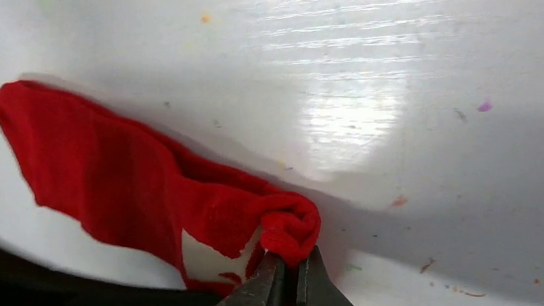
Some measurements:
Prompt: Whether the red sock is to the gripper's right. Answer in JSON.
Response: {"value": false}

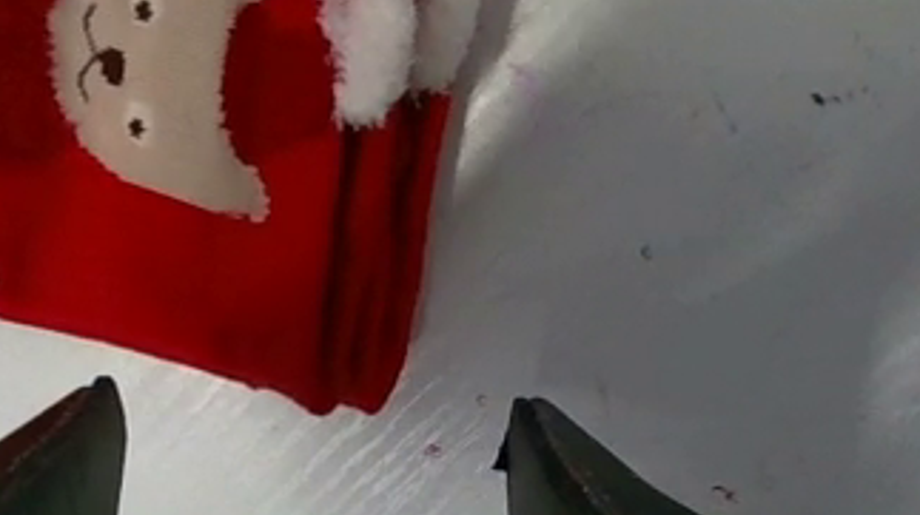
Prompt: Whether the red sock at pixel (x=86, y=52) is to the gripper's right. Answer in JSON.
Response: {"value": false}

